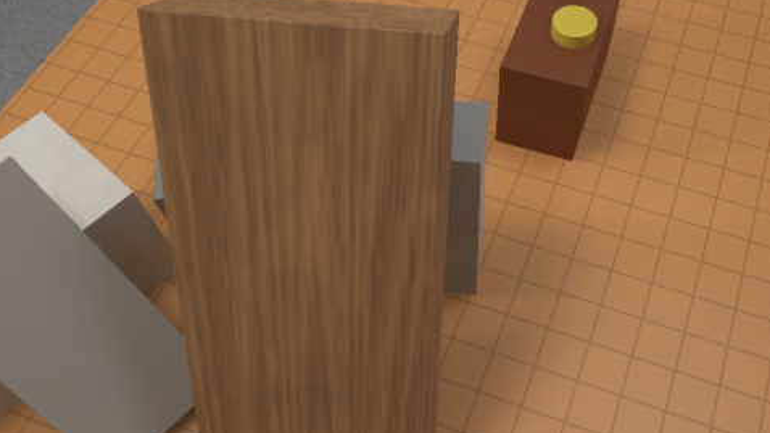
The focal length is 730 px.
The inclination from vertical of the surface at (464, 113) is 90 degrees.
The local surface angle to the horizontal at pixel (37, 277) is 49 degrees.
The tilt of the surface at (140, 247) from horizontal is 90 degrees.
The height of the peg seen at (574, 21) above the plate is 0.3in.
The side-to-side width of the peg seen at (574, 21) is 1.0in.
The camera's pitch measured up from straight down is 33 degrees.
